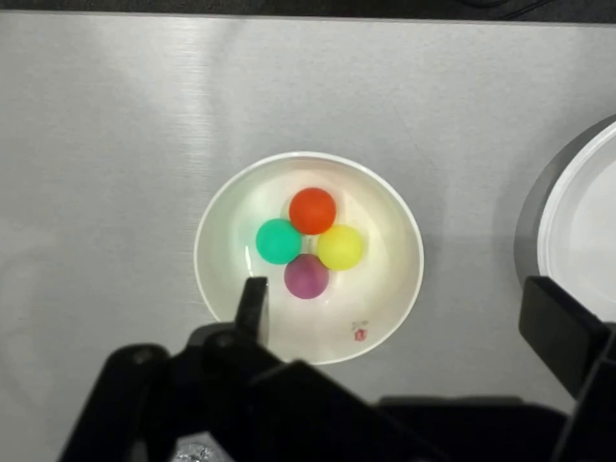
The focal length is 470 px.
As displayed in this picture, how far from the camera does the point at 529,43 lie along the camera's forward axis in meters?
0.37

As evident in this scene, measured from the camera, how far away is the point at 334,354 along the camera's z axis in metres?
0.39

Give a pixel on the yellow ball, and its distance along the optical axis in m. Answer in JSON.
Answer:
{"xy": [341, 248], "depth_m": 0.389}

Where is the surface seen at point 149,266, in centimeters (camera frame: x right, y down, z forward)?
(-15.3, 3.4, 45.2)

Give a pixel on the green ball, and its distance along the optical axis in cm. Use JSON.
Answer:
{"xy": [279, 242], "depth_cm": 38.8}

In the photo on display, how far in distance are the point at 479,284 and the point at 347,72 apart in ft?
0.75

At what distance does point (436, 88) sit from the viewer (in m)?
0.39

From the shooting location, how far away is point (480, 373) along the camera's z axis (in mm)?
474

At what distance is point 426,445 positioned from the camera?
75mm

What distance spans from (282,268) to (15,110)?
0.27m

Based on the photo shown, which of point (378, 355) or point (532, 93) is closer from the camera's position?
point (532, 93)

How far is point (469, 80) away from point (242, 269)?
248mm

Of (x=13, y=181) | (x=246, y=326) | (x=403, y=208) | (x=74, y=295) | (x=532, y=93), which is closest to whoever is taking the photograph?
(x=246, y=326)

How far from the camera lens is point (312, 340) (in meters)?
0.41

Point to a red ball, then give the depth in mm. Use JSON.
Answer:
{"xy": [312, 210], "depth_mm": 379}

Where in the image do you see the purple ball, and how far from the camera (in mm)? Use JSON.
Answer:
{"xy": [307, 276], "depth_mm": 400}

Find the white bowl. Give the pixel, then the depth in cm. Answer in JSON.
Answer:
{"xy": [390, 283], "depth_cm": 38.8}

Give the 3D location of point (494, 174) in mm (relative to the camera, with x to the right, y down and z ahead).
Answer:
(160, -49, 407)

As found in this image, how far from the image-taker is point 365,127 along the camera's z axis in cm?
40.0

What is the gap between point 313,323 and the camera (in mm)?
420

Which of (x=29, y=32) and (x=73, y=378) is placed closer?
(x=29, y=32)

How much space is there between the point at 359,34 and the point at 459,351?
310 mm
